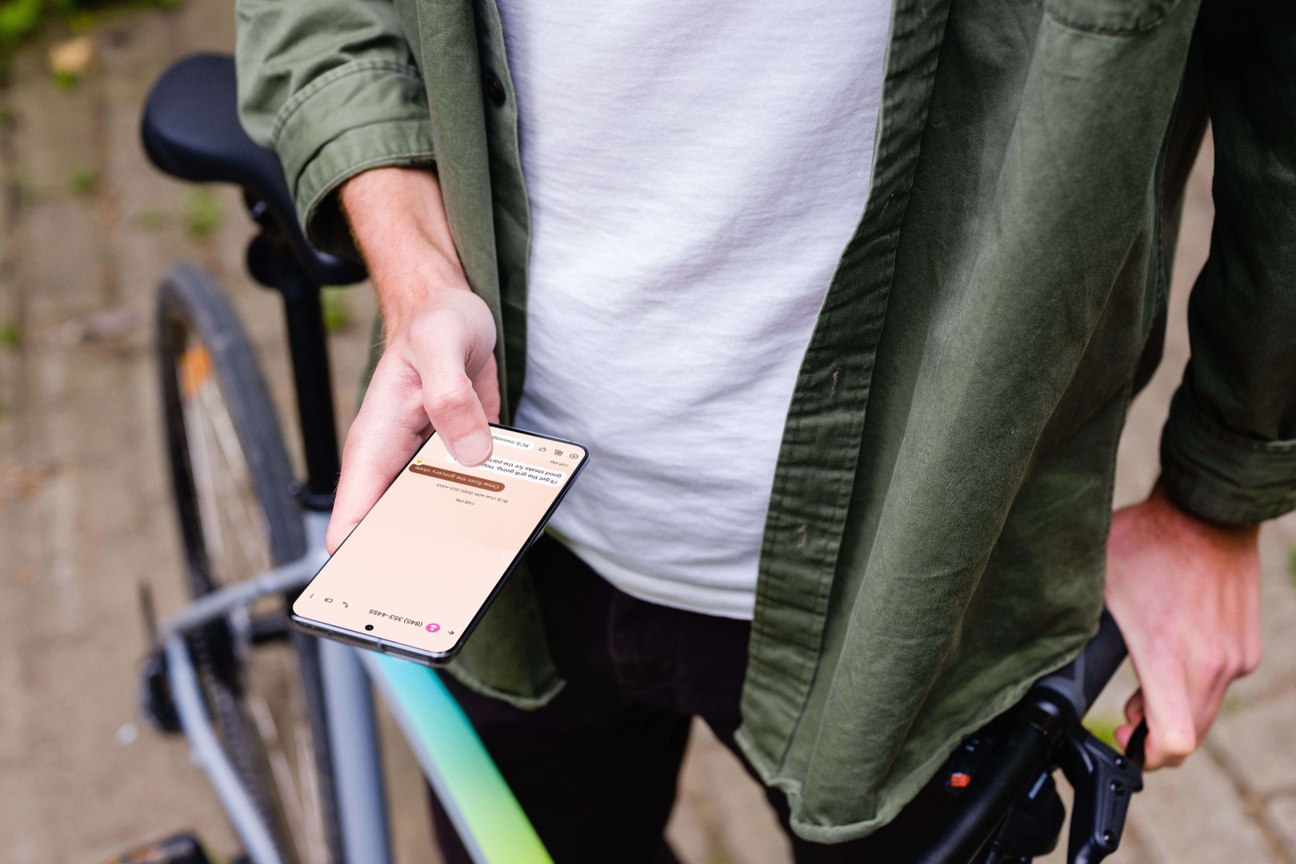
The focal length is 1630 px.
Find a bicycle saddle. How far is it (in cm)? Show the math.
Position in the image: (226, 150)
Opposite edges: (161, 78), (342, 282)
Apparent span = √((342 - 161)² + (282 - 78)²) = 273 px
Physical span ≈ 17.2 cm
Depth = focal length × physical span / apparent span = 1630 × 17.2 / 273 = 102.7 cm
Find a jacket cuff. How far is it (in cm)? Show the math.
Position in the image: (348, 140)
Opposite edges: (300, 218), (398, 65)
Apparent span = √((398 - 300)² + (218 - 65)²) = 182 px
Physical span ≈ 9.8 cm
Depth = focal length × physical span / apparent span = 1630 × 9.8 / 182 = 87.8 cm
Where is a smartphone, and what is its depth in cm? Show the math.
Position in the image: (439, 547)
Opposite edges: (328, 637), (569, 440)
Apparent span = √((569 - 328)² + (637 - 440)²) = 311 px
Physical span ≈ 14.9 cm
Depth = focal length × physical span / apparent span = 1630 × 14.9 / 311 = 78.1 cm
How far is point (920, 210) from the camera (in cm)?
71.3
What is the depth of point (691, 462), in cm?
79.9
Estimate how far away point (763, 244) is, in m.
0.75
